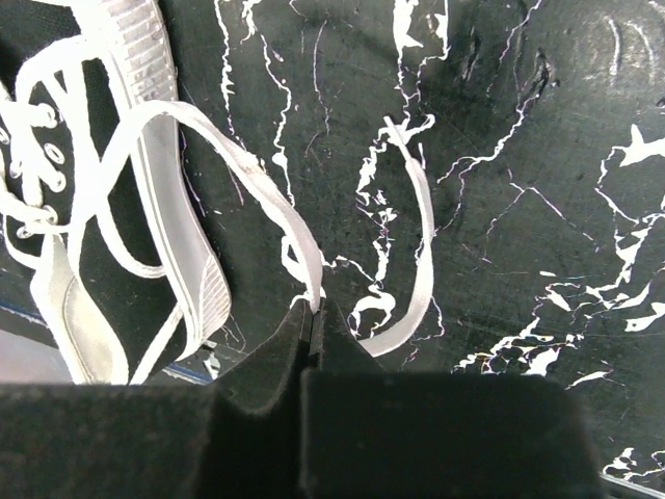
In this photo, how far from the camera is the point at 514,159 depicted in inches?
6.32

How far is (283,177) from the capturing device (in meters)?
0.206

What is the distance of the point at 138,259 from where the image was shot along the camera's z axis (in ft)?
0.669

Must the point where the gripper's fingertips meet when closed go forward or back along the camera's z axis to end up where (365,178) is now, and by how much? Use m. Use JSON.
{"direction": "forward", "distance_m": 0.041}

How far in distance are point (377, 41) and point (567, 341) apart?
0.523ft

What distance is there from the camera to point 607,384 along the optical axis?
218mm

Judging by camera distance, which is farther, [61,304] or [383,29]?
[61,304]

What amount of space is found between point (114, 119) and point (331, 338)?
0.124m

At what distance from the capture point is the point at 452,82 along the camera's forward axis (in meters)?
0.151

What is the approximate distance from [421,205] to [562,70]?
72 mm

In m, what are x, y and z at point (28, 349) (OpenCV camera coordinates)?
(-0.354, 0.117, 0.524)

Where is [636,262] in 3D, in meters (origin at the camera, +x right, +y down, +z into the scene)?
(0.117, 0.005, 0.170)

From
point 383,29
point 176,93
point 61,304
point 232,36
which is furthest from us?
point 61,304

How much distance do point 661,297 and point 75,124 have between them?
23.1cm

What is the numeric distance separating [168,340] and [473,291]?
160 mm

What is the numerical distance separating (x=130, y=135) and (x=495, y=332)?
186 mm

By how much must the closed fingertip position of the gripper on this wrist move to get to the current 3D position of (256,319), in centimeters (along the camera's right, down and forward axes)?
(-4.4, 2.7, 14.7)

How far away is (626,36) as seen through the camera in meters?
0.125

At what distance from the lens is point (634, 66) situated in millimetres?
129

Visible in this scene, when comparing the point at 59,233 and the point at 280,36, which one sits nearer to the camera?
the point at 280,36

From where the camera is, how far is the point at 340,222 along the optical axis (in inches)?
8.34

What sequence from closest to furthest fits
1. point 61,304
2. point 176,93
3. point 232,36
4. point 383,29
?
point 383,29, point 232,36, point 176,93, point 61,304

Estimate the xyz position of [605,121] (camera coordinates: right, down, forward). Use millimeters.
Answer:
(87, -41, 141)

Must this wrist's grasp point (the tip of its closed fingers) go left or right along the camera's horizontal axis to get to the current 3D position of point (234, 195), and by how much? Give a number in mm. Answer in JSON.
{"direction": "left", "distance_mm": 43}

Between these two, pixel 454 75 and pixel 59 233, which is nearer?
pixel 454 75

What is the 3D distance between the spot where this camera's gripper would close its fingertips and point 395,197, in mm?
67

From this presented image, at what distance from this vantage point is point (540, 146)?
0.154 m
